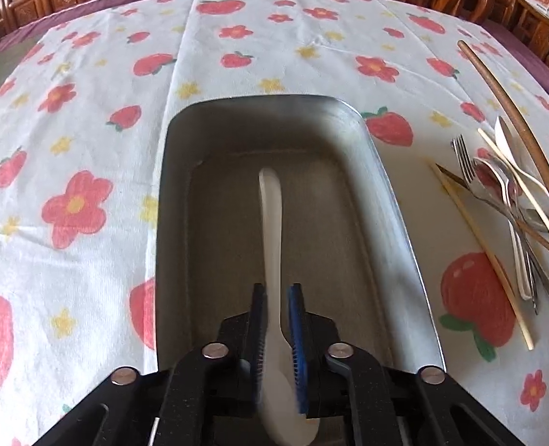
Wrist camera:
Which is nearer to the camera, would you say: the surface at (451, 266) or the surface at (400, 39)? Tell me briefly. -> It's the surface at (451, 266).
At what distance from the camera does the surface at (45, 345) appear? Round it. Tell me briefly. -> It's about 15 cm away.
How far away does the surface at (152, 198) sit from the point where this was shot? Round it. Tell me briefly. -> That's 20 cm.
